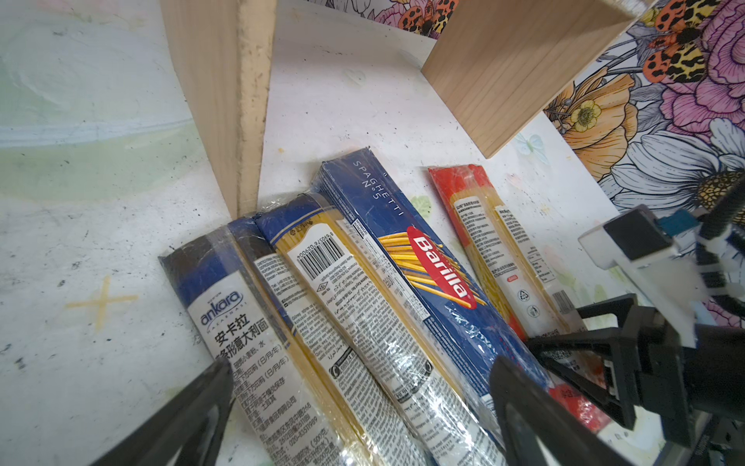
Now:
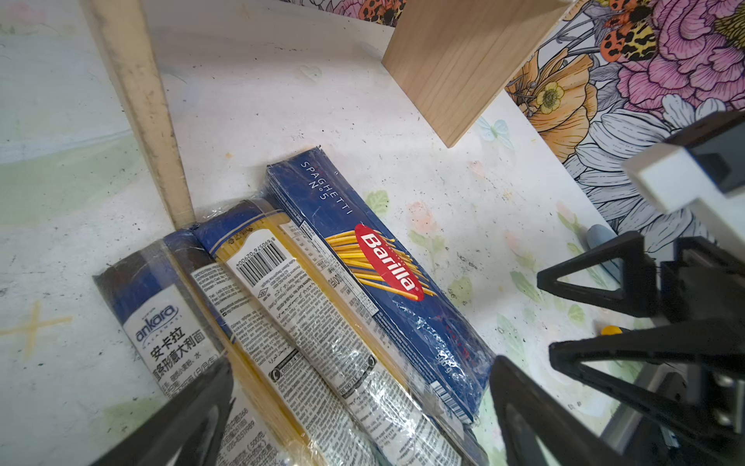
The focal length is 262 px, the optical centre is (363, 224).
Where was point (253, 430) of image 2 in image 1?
[316, 426]
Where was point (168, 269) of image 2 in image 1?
[233, 255]
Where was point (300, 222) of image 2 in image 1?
[352, 220]
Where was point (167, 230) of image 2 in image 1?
[225, 218]
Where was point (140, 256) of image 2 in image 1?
[206, 241]
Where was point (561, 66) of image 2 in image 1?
[599, 85]
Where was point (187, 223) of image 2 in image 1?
[249, 212]
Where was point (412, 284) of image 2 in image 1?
[464, 292]
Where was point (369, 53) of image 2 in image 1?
[409, 61]
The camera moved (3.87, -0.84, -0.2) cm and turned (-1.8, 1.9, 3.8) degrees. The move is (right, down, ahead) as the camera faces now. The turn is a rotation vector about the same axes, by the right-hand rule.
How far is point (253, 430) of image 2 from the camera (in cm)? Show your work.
Same point in image 1: (316, 426)
Lens distortion: small, but non-square pixels can throw off triangulation
Depth: about 15.0 cm
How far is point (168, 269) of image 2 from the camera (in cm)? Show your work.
Same point in image 1: (233, 255)
Lens distortion: small
With the camera's turn undone = (233, 255) rotated by (1.8, -1.9, -3.8) degrees = (225, 256)
Parallax in x = 225 - 168 = 57 px
Pixels from centre = 225 - 363 = -138 px
Depth = (focal length * move right - pixels from centre * move ahead) / parallax = (262 * 3.87 - (-138) * (-0.2)) / 57 = (1013.94 - 27.6) / 57 = 986.34 / 57 = 17.3 cm
